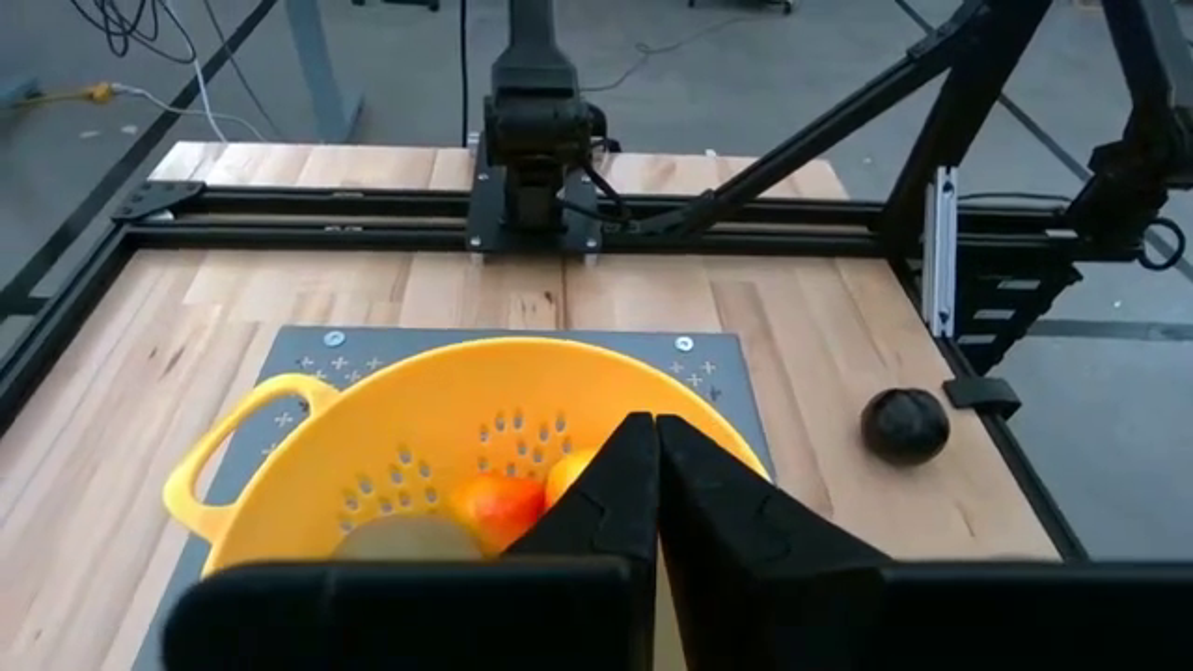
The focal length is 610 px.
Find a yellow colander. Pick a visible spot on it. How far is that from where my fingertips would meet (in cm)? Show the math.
Where the fingertips would meet: pixel (657, 446), depth ≈ 11.0 cm
Yellow colander: pixel (491, 403), depth ≈ 21.2 cm
Ahead = object depth - fingertip depth = 21.2 - 11.0 = 10.2 cm
Right of the fingertips ≈ -4.9 cm
Down from the fingertips ≈ 0.3 cm
Total distance = √(ahead² + right² + down²) = √(10.2² + (-4.9)² + 0.3²) = 11.3 cm
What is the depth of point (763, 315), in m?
0.546
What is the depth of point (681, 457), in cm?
8.7
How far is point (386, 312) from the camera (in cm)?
51.5
